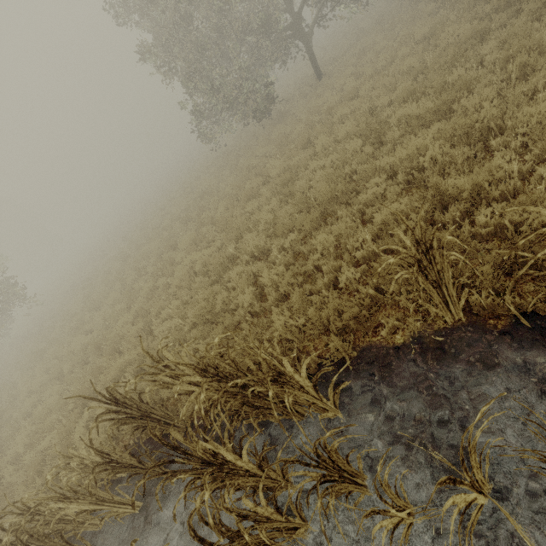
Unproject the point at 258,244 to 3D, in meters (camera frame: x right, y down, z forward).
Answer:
(-0.38, -0.77, 7.38)

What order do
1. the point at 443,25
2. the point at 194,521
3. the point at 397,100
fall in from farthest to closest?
the point at 443,25 → the point at 397,100 → the point at 194,521

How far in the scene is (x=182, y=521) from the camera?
402cm

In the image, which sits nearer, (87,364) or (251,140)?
(87,364)

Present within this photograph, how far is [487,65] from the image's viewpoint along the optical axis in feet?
21.4

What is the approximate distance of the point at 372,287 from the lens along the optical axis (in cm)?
429

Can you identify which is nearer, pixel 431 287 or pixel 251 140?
pixel 431 287

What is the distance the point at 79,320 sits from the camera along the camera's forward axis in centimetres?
1320

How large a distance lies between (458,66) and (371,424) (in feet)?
29.4

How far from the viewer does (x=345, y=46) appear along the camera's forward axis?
63.6 ft

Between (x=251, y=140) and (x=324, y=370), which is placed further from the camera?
(x=251, y=140)

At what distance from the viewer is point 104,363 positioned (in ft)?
25.5

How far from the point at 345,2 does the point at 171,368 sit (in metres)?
23.2

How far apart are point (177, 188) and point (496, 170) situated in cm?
2458

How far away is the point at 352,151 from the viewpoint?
7570 mm

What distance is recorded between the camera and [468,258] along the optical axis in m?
3.90

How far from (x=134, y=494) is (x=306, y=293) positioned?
371 cm

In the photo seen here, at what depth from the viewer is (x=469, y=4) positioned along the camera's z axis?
9328mm

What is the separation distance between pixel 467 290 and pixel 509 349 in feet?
2.88

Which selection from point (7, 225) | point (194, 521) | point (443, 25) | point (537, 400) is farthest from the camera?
point (7, 225)

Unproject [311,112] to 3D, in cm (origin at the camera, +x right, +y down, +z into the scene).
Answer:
(182, -755, 1281)

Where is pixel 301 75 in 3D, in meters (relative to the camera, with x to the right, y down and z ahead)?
(2.45, -16.93, 23.41)
